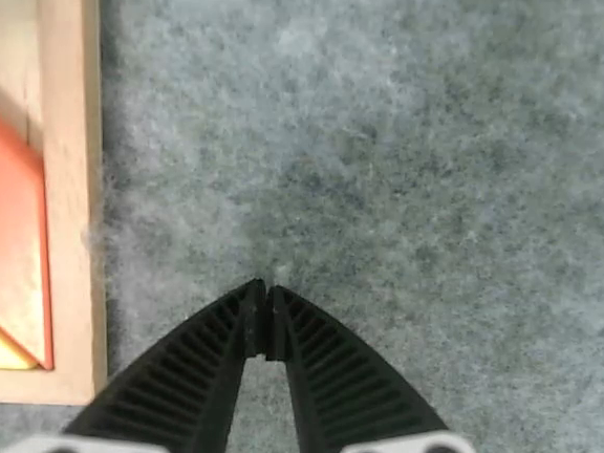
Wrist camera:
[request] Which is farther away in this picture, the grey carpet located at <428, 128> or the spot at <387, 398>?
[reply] grey carpet located at <428, 128>
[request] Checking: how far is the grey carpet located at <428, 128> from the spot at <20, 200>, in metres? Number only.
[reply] 0.10
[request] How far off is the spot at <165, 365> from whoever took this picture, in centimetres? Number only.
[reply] 9
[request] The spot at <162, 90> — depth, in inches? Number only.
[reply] 4
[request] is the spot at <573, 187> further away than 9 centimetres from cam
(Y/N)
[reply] Y
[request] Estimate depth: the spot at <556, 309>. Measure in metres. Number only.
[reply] 0.13
